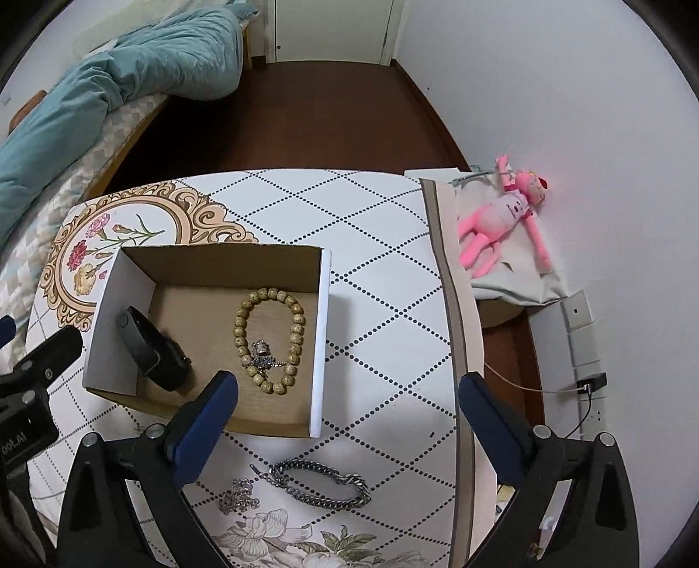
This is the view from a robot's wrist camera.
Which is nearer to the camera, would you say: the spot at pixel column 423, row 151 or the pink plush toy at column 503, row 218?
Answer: The pink plush toy at column 503, row 218.
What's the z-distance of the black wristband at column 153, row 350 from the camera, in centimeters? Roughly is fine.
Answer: 16 centimeters.
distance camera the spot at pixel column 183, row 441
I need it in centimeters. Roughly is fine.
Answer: 6 centimeters.
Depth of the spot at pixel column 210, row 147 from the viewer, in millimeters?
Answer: 919 millimeters.
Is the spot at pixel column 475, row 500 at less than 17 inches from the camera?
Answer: Yes.
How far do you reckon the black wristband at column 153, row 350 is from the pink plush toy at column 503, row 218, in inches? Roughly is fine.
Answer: 28 inches.
